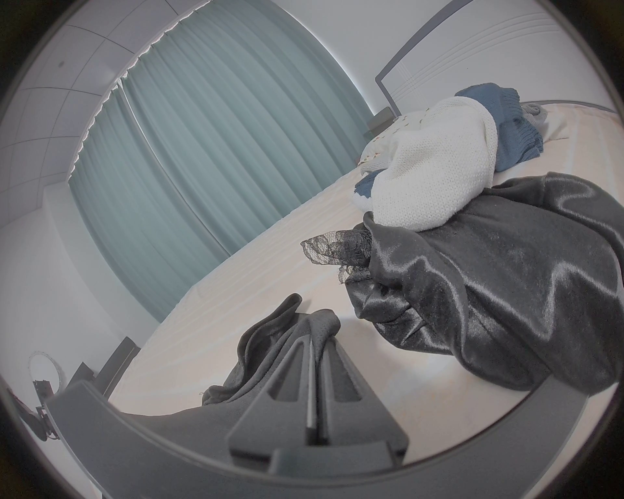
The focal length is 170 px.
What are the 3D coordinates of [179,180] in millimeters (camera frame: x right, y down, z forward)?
(-1125, -593, 1144)

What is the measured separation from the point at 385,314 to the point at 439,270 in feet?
0.14

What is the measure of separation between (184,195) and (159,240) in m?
0.56

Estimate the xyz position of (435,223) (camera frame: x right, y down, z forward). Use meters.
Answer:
(0.078, -0.017, 0.091)

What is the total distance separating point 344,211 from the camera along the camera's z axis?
14.79 inches

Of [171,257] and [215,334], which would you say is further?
[171,257]

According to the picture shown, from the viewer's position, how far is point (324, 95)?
40.63 inches

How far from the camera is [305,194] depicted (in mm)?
1311

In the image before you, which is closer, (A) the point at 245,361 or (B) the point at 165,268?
(A) the point at 245,361

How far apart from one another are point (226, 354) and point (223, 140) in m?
1.46

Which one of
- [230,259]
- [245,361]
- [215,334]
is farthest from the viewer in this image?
[230,259]

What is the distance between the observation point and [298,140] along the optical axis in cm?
114.9

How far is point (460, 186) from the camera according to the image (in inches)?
3.21

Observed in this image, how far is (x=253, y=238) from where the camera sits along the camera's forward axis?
4.621 ft

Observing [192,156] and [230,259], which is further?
[192,156]

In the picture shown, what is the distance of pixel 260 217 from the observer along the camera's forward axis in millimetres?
1348

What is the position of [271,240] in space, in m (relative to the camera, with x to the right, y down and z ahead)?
(-0.155, -0.036, 0.634)

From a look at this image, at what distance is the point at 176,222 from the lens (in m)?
1.27

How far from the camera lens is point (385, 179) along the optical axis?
12.7 centimetres

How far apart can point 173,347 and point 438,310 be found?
0.56 m

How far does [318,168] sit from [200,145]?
98.7cm

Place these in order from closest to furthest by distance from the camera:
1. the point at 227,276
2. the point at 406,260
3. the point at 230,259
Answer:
1. the point at 406,260
2. the point at 227,276
3. the point at 230,259

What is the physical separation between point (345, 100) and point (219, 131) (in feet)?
3.39
